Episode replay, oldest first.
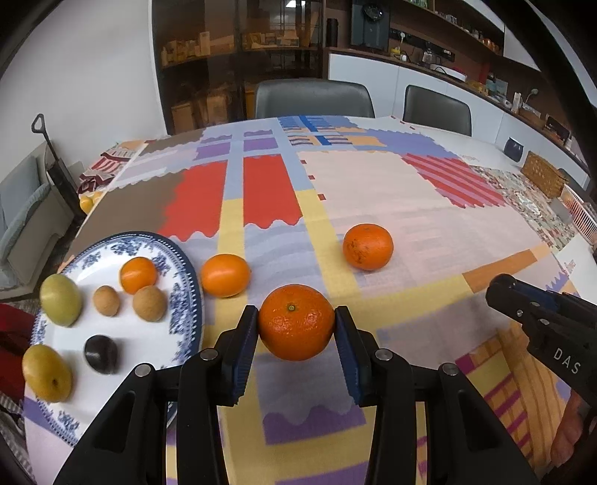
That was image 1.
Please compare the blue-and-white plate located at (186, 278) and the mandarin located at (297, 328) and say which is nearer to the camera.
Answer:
the mandarin
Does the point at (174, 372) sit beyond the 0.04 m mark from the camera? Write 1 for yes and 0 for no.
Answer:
1
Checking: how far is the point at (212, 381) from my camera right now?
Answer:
approximately 0.067 m
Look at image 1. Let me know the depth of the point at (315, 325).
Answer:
approximately 0.098 m
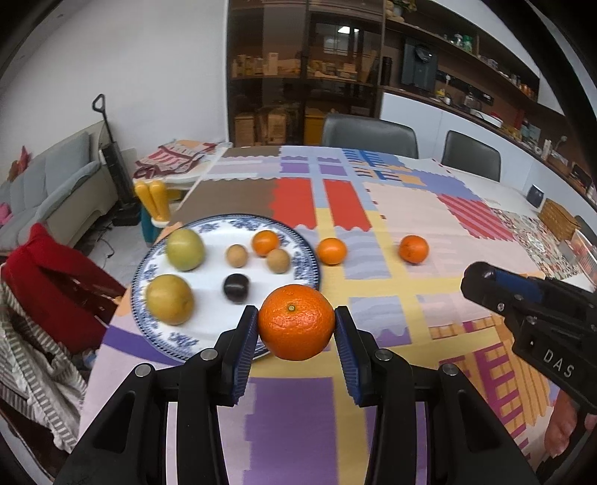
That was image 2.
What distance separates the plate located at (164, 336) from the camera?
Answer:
approximately 0.177 m
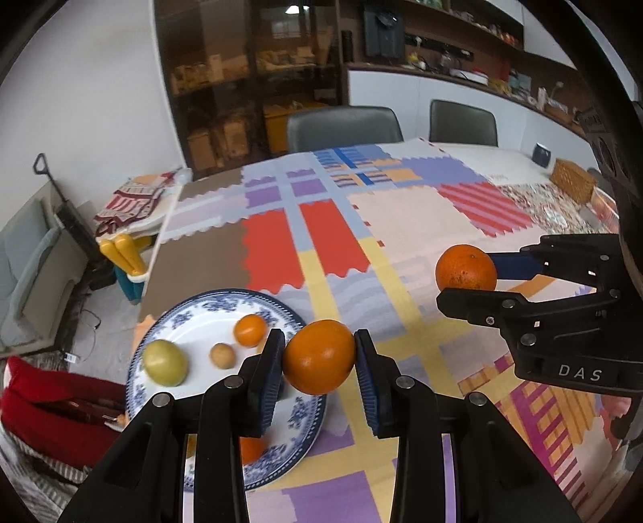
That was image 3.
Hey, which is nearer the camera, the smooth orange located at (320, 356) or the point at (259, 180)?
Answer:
the smooth orange located at (320, 356)
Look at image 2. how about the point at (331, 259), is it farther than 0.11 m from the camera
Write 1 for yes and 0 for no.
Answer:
1
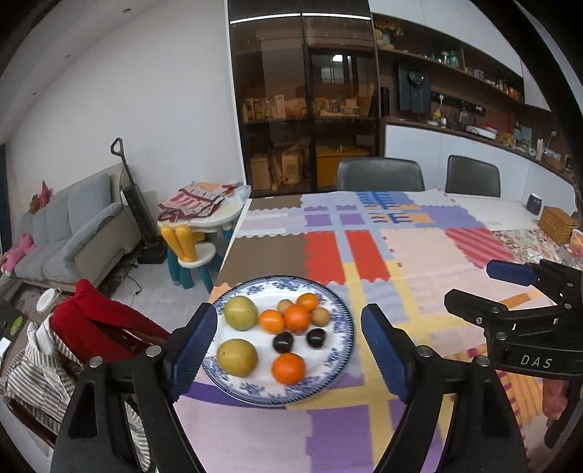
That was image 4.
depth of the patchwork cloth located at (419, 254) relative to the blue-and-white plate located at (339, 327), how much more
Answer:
approximately 0.130 m
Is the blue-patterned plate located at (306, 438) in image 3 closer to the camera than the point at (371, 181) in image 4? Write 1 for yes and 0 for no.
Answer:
1
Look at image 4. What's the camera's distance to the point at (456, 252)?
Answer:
approximately 0.407 m
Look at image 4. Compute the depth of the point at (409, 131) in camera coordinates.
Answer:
approximately 1.011 m
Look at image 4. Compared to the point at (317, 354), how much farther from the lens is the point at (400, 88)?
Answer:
approximately 0.870 m
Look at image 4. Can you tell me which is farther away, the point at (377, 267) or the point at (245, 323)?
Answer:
the point at (377, 267)
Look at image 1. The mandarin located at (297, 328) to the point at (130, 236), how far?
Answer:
approximately 0.204 m
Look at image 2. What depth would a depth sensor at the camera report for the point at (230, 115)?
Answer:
approximately 1.085 m
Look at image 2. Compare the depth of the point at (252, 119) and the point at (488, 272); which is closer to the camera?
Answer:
the point at (488, 272)
